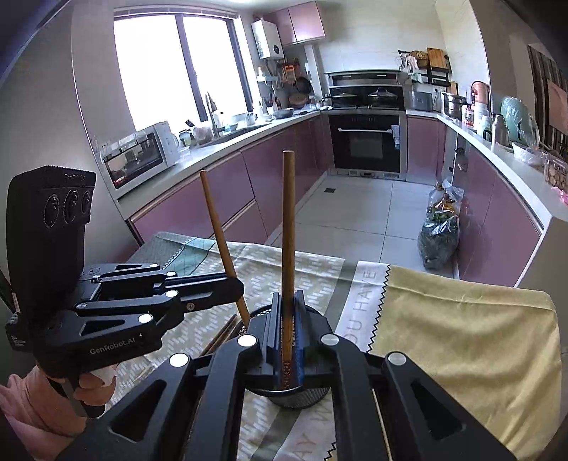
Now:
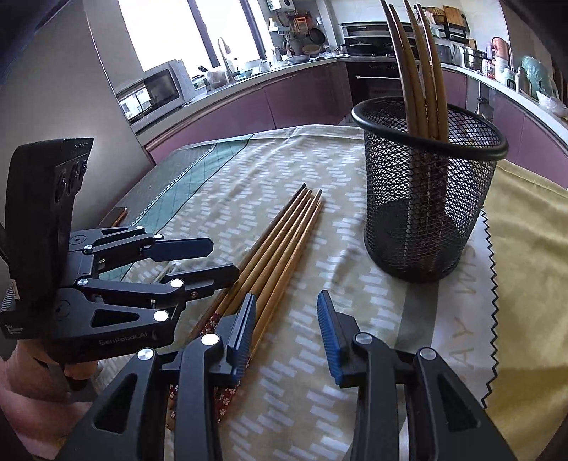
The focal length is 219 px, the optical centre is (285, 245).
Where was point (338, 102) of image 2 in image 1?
[319, 157]
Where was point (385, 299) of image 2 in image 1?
[264, 415]
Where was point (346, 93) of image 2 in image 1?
[328, 148]
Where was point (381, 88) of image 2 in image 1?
[362, 140]
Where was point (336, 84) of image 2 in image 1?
[319, 138]
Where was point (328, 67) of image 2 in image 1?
[311, 121]
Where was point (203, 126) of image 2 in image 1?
[182, 197]
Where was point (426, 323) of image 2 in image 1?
[284, 433]
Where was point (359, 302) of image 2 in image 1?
[249, 414]
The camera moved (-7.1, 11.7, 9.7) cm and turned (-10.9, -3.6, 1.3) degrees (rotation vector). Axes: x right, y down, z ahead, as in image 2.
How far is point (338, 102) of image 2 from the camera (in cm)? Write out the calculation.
Match in image 1: (319, 157)
Lens distortion: too large to triangulate
Depth: about 192.3 cm
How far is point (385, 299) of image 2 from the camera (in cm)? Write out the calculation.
Match in image 1: (264, 415)
Lens distortion: too large to triangulate
Depth: about 12.5 cm
